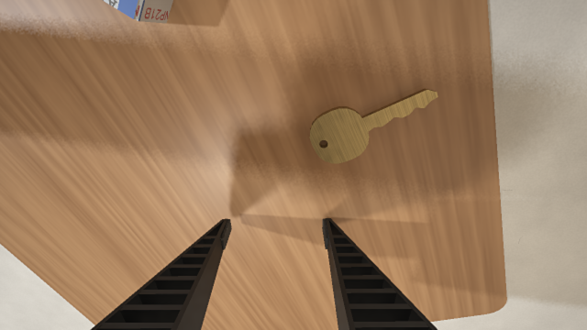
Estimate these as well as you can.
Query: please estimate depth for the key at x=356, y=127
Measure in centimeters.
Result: 11.0 centimeters.
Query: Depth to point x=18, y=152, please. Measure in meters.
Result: 0.137 meters.
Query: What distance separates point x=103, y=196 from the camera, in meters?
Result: 0.146 meters.
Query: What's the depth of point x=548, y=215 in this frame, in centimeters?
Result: 12.7 centimeters.
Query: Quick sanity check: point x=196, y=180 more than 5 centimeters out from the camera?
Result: Yes.
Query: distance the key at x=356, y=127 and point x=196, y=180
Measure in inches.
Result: 3.4 inches.
